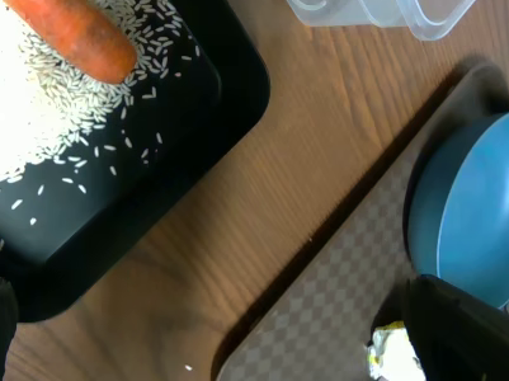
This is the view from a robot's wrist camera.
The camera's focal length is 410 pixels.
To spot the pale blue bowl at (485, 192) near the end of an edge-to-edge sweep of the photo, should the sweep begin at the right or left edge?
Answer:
Left.
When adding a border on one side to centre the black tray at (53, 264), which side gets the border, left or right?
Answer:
Left.
